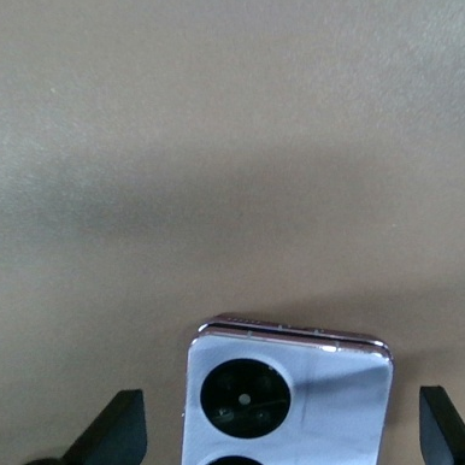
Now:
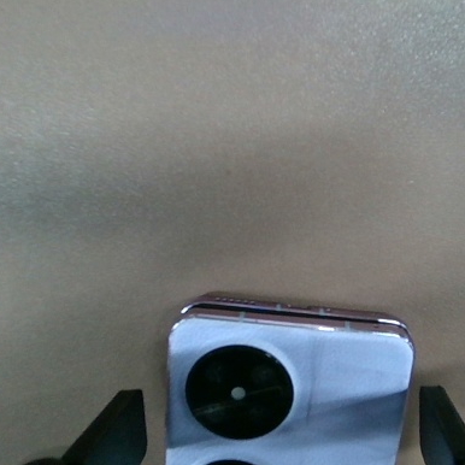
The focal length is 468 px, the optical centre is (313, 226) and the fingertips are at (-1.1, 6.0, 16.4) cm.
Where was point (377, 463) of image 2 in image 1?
[361, 461]
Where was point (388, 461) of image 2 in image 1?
[371, 459]
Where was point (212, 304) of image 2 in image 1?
[225, 323]
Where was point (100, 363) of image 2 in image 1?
[129, 370]
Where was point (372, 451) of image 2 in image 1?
[357, 452]
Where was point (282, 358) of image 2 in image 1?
[282, 371]
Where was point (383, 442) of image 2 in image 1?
[367, 445]
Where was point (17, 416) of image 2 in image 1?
[57, 413]
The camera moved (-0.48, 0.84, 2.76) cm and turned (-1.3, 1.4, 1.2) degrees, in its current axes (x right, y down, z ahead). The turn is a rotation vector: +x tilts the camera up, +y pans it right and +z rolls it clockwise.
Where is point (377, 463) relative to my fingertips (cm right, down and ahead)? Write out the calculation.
Same point in image 1: (361, 461)
Lens distortion: small
Without the rotation = (361, 461) rotated by (1.3, -1.4, -1.2) degrees = (354, 446)
Parallax in x = 354 - 377 = -23 px
Pixels from centre = 354 - 313 = 41 px
Depth = (focal length * move right - pixels from centre * move ahead) / parallax = (468 * (-0.48) - 41 * 2.76) / (-23) = (-224.64 - 113.16) / (-23) = -337.8 / (-23) = 14.7 cm
Right of the camera = (x - centre x) * depth / focal length = (377 - 313) * 14.7 / 468 = 2.0 cm
Down from the camera = (y - centre y) * depth / focal length = (463 - 226) * 14.7 / 468 = 7.4 cm
From the fingertips = (right, down, depth) - fingertips = (2.0, 7.4, 14.7) - (-1.1, 6.0, 16.4) = (3.1, 1.4, -1.7) cm
Between the fingers? maybe
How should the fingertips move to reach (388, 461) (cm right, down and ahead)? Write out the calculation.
Same point in image 1: (371, 459)
Lens distortion: small
Without the rotation = (371, 459) rotated by (1.3, -1.4, -1.2) degrees = (364, 444)
Parallax in x = 364 - 388 = -24 px
Pixels from centre = 364 - 313 = 51 px
Depth = (focal length * move right - pixels from centre * move ahead) / parallax = (468 * (-0.48) - 51 * 2.76) / (-24) = (-224.64 - 140.76) / (-24) = -365.4 / (-24) = 15.2 cm
Right of the camera = (x - centre x) * depth / focal length = (388 - 313) * 15.2 / 468 = 2.4 cm
Down from the camera = (y - centre y) * depth / focal length = (461 - 226) * 15.2 / 468 = 7.6 cm
From the fingertips = (right, down, depth) - fingertips = (2.4, 7.6, 15.2) - (-1.1, 6.0, 16.4) = (3.5, 1.6, -1.2) cm
Between the fingers? maybe
